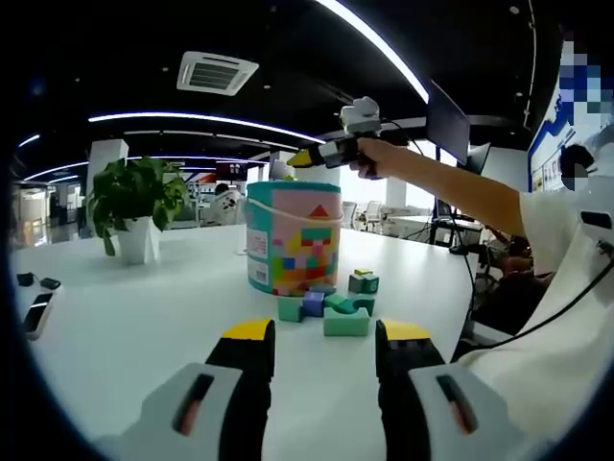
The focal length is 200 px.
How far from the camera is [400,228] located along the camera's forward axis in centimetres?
258.8

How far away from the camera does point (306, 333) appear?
249mm

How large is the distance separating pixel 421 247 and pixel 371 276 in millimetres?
519

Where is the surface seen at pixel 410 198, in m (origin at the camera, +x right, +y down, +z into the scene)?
(2.160, -0.852, 4.498)

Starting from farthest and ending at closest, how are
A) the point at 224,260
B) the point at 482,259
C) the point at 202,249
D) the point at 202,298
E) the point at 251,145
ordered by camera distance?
1. the point at 251,145
2. the point at 482,259
3. the point at 202,249
4. the point at 224,260
5. the point at 202,298

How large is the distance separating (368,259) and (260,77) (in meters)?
3.20

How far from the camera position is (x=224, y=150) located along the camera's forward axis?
5.83 meters

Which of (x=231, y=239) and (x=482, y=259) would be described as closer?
(x=231, y=239)

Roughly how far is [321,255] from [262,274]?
114 millimetres

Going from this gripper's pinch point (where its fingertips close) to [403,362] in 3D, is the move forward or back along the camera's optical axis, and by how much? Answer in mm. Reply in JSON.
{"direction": "back", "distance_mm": 62}

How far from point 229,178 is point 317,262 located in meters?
3.42

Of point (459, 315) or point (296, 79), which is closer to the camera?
point (459, 315)

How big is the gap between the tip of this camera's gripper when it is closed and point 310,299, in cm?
17.2

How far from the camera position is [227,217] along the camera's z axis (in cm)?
249.1

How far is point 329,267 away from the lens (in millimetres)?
376

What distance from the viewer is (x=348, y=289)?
0.40m

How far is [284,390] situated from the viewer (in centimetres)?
15.2

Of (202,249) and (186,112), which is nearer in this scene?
(202,249)

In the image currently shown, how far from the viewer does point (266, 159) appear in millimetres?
5883

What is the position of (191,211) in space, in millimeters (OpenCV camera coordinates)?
(-1702, -291, 2284)

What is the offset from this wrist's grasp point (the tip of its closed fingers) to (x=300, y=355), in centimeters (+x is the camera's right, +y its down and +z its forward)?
(-2.0, 9.1, 8.1)

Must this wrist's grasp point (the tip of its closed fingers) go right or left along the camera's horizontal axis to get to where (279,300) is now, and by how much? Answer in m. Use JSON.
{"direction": "left", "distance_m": 0.055}

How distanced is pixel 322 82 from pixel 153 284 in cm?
348.0

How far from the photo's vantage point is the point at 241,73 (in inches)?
67.34

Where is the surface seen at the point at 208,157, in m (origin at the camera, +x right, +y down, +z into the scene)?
(-3.644, -2.505, 5.571)

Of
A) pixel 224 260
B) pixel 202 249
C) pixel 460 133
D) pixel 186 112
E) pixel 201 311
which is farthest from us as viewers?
pixel 186 112

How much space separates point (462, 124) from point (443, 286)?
1.20 m
